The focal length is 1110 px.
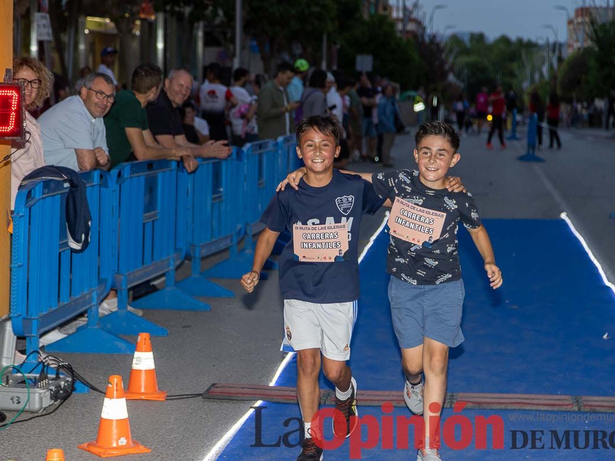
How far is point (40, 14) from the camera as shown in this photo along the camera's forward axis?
15661 millimetres

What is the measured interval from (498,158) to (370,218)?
14.9 meters

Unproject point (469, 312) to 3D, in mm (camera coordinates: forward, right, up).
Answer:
(9472, 1383, -701)

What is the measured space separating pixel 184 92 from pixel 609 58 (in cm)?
5054

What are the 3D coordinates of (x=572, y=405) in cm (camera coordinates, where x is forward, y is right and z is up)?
(642, 153, -102)

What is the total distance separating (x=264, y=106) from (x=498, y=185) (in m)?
7.27

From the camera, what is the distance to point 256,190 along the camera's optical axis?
12057 millimetres

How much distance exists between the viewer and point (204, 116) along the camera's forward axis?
696 inches

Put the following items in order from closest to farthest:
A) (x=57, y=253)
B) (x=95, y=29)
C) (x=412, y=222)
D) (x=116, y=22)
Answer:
(x=412, y=222), (x=57, y=253), (x=116, y=22), (x=95, y=29)

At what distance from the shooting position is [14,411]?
6.40m

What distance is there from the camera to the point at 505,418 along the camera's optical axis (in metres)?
6.25

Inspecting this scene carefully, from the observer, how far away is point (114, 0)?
2397cm

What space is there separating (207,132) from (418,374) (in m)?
10.9

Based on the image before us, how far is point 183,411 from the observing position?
644 centimetres

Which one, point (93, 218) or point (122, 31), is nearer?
point (93, 218)

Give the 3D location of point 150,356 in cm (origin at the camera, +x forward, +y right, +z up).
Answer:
(669, -94, -76)

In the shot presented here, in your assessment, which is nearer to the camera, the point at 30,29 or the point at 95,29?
the point at 30,29

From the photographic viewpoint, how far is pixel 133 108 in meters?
9.53

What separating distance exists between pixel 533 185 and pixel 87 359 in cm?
1534

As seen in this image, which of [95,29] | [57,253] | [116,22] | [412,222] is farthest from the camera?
[95,29]

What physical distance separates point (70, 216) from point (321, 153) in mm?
2240

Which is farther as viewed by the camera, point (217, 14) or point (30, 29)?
point (217, 14)

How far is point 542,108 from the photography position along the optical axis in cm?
3288
